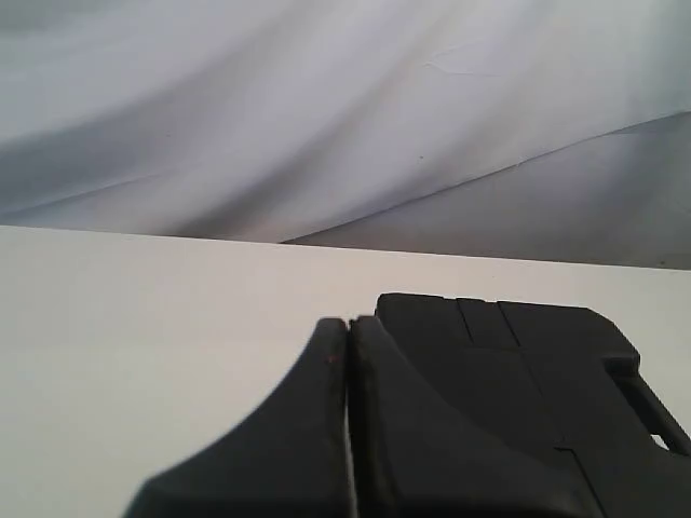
### the depth at the spot at pixel (x=592, y=289) in m?
0.635 metres

### How far does the spot at pixel (x=295, y=148) lie from the point of view of this shot in m?
0.861 metres

### How far back from the lens is the spot at pixel (x=585, y=68) in m?
0.837 metres

### What's the range from the camera to the spot at pixel (x=319, y=153) in m?
0.867 metres

### Give the depth of the spot at pixel (x=112, y=142) relative to the camera. Report lengths in m.
0.847 metres

### Report the depth value at the spot at pixel (x=94, y=178). Report lengths in m.
0.870 metres

### From where this photo was taken, how far away is the spot at pixel (x=284, y=217) in m?
0.909 metres

